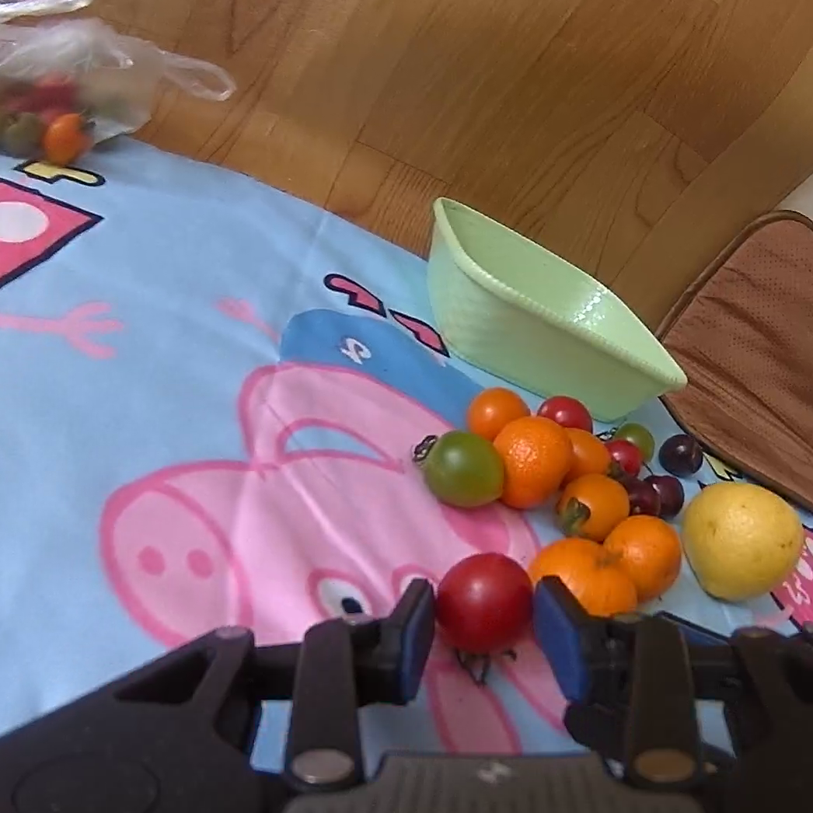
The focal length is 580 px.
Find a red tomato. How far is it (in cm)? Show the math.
Location: (485, 591)
Opposite edges: (483, 553), (483, 654)
Span in pixels = 654 - 553 = 101 px
Physical span ≈ 2.9 cm
Distance from the camera = focal length · physical span / span in pixels = 580 · 2.9 / 101 = 16.7 cm
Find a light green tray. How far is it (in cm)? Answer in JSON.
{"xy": [515, 308], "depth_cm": 29.2}
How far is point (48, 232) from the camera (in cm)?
19.1
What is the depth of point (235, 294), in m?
0.24
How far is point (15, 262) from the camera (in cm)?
16.7
